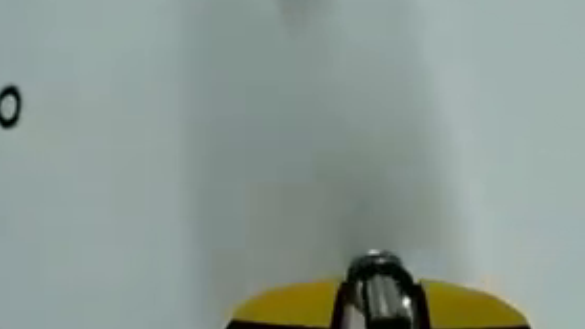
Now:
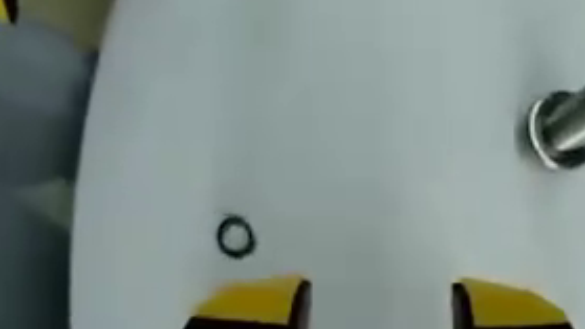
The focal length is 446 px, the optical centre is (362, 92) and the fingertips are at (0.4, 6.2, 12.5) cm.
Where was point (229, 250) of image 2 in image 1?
[4, 120]
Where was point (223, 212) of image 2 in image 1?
[2, 86]
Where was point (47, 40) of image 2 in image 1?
out of view
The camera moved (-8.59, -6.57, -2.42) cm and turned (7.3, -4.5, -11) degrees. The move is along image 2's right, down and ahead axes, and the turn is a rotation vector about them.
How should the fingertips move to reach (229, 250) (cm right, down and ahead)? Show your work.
In image 1: (4, 120)
Lens distortion: too large to triangulate
Estimated depth ~ 18.3 cm
Right of the camera ~ -5.9 cm
Down from the camera ~ 7.0 cm
Offset = (right, down, depth) - fingertips = (-5.9, 7.0, 18.3) - (0.4, 6.2, 12.5) = (-6.3, 0.8, 5.8) cm
Is that point where the fingertips would close? no
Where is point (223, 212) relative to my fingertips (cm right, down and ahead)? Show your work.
In image 1: (2, 86)
Lens distortion: too large to triangulate
Estimated depth ~ 18.9 cm
Right of the camera ~ -6.3 cm
Down from the camera ~ 5.4 cm
Offset = (right, down, depth) - fingertips = (-6.3, 5.4, 18.9) - (0.4, 6.2, 12.5) = (-6.7, -0.8, 6.4) cm
Is that point where the fingertips would close? no
